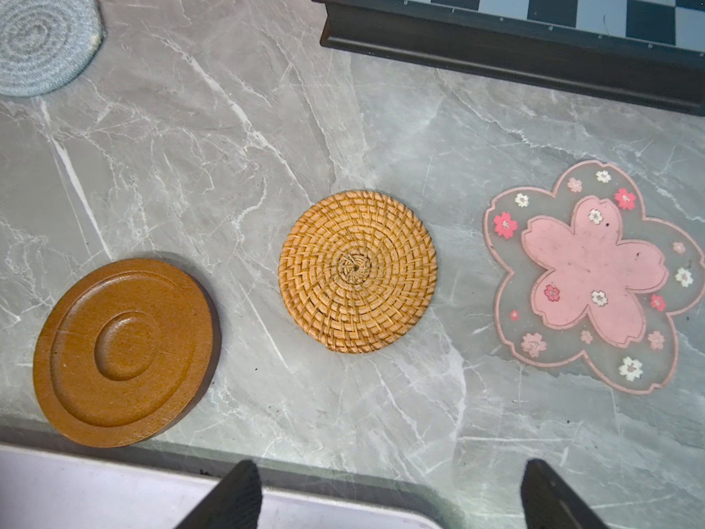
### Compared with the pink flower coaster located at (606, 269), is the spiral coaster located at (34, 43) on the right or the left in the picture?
left

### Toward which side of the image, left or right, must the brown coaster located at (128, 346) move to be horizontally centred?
right

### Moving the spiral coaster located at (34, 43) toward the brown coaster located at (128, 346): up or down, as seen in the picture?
down

